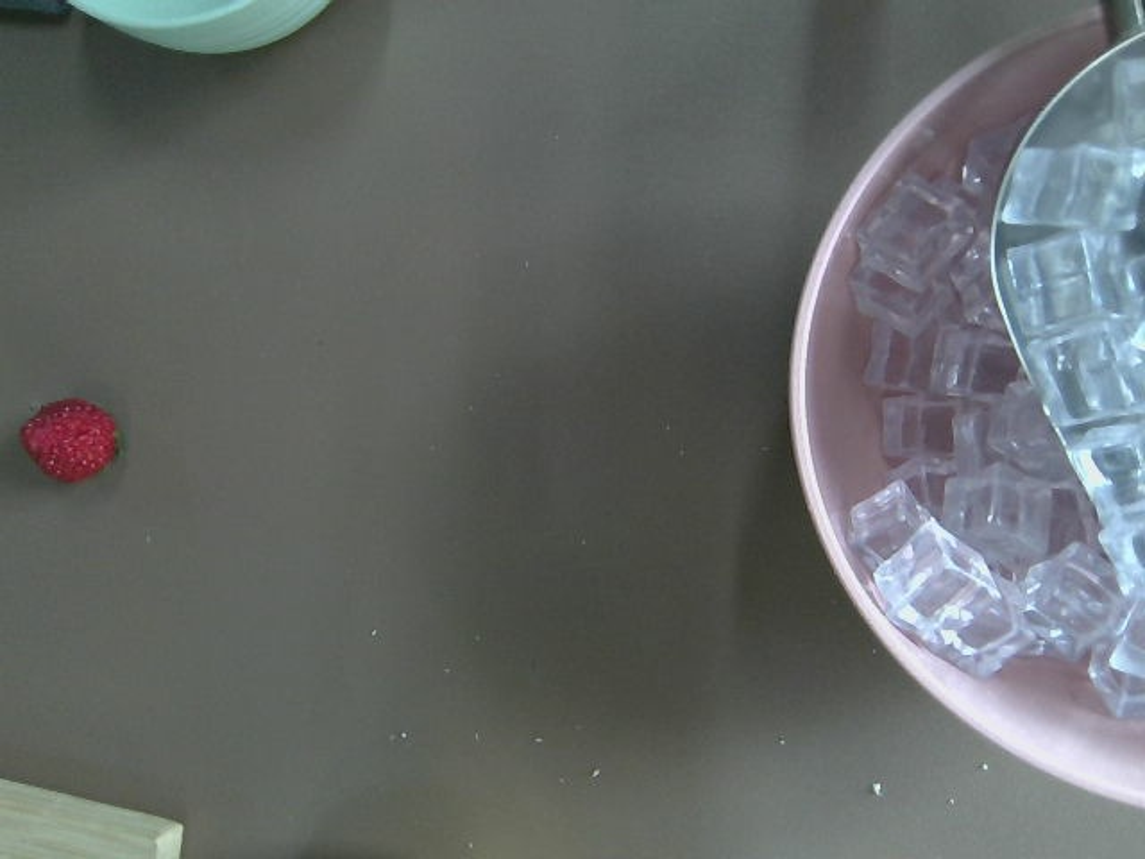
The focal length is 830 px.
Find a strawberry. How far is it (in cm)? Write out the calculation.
Position in the image: (68, 439)
Edge pixels: (43, 406), (100, 469)
Span in pixels = sqrt((100 - 43)^2 + (469 - 406)^2) = 85 px
Physical span: about 3.1 cm
Distance = focal length * physical span / span in pixels = 830 * 3.1 / 85 = 30.3 cm
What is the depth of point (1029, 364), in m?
0.21
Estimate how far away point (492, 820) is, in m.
0.31
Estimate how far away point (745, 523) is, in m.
0.30
